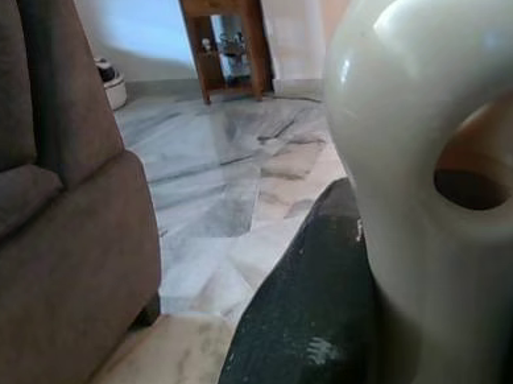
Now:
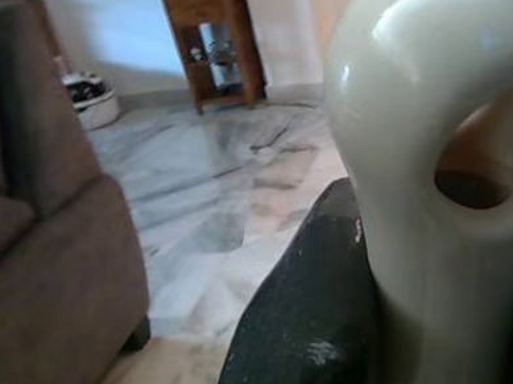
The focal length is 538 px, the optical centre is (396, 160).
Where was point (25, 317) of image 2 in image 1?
[50, 282]
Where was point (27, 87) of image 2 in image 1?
[60, 61]
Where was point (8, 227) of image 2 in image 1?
[38, 194]
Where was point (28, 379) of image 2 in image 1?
[49, 342]
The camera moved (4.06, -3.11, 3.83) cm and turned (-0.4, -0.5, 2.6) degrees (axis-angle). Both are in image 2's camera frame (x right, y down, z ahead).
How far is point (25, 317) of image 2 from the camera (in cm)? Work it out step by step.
In image 1: (50, 282)
Lens distortion: small
Without the rotation = (50, 282) rotated by (0.4, 0.5, -2.6) degrees = (63, 293)
Parallax in x = 63 − 25 = 38 px
Pixels from centre = 63 − 396 = -333 px
Depth = (focal length × move right − pixels from centre × move ahead) ÷ parallax = (538 × 4.06 − (-333) × 3.83) ÷ 38 = (2184.28 − (-1275.39)) ÷ 38 = 3459.67 ÷ 38 = 91.0 cm
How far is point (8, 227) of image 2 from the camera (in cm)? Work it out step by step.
In image 1: (38, 194)
Lens distortion: small
Without the rotation = (38, 194) rotated by (0.4, 0.5, -2.6) degrees = (47, 206)
Parallax in x = 47 − 8 = 39 px
Pixels from centre = 47 − 396 = -349 px
Depth = (focal length × move right − pixels from centre × move ahead) ÷ parallax = (538 × 4.06 − (-349) × 3.83) ÷ 39 = (2184.28 − (-1336.67)) ÷ 39 = 3520.95 ÷ 39 = 90.3 cm
